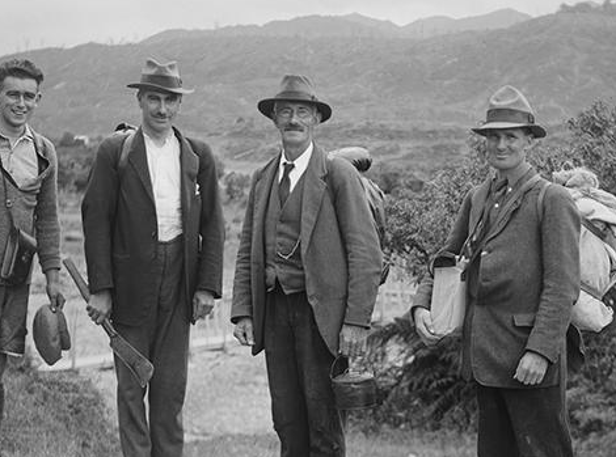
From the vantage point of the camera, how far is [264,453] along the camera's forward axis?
8.40 m

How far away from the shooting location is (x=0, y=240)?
5703 millimetres

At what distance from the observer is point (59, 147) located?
7.09m

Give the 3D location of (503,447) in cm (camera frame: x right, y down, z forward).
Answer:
(90, 100, 508)

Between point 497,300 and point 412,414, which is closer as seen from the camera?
point 497,300

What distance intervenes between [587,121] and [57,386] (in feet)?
14.3

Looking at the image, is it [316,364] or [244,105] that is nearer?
[316,364]

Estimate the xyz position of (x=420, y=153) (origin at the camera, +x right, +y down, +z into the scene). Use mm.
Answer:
(806, -536, 8089)

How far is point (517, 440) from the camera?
196 inches

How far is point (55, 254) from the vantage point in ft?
19.2

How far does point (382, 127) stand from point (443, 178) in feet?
4.08

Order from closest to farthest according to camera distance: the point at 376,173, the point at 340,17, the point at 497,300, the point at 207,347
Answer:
the point at 497,300 < the point at 340,17 < the point at 376,173 < the point at 207,347

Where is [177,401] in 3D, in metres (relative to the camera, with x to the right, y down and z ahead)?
(-0.67, 0.90, 5.85)

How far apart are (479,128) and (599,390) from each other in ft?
14.5

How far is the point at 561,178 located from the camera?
5.47 metres

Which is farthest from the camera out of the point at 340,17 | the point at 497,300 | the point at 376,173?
the point at 376,173

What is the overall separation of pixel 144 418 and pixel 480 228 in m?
2.02

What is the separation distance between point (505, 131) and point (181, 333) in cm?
201

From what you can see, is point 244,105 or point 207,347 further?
point 207,347

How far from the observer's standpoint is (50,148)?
581cm

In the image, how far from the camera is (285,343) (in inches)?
214

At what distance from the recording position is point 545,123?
294 inches

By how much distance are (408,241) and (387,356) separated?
1.25 metres
